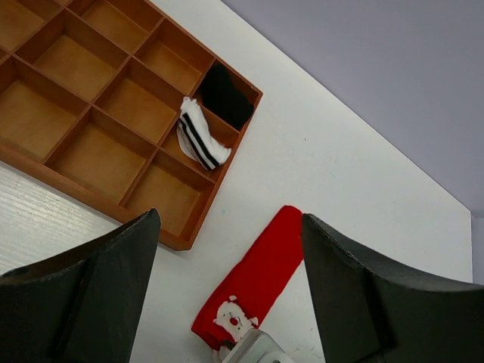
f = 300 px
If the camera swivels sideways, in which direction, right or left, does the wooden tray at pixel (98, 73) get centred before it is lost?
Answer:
left
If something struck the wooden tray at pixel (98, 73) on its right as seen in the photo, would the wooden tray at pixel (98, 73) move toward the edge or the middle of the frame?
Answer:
the edge
